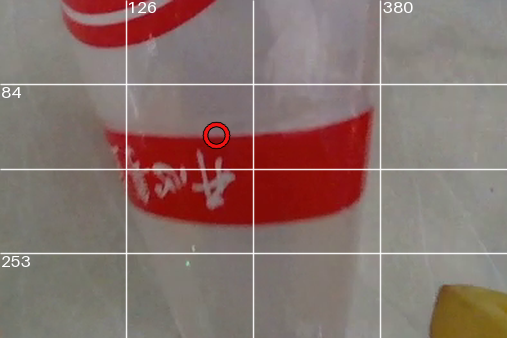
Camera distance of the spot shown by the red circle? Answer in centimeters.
6.7cm.
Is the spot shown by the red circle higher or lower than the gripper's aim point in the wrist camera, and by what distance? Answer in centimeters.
4.1cm up.
